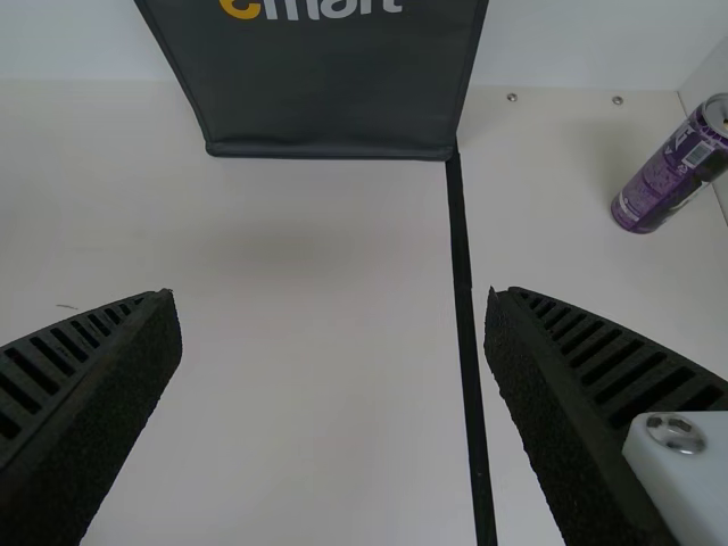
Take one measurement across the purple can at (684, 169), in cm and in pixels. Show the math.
Real size ≈ 5.4 cm
Endpoints: (659, 147), (703, 186)
Size in pixels = √((703 - 659)² + (186 - 147)²) = 59 px
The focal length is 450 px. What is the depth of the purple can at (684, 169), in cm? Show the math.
Depth = focal length · real size / size in pixels = 450 · 5.4 / 59 = 41.2 cm
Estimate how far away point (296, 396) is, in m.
0.423
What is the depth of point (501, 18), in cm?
51.6
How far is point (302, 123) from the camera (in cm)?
50.1
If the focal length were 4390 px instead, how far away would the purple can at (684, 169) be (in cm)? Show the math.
Depth = focal length · real size / size in pixels = 4390 · 5.4 / 59 = 401.8 cm
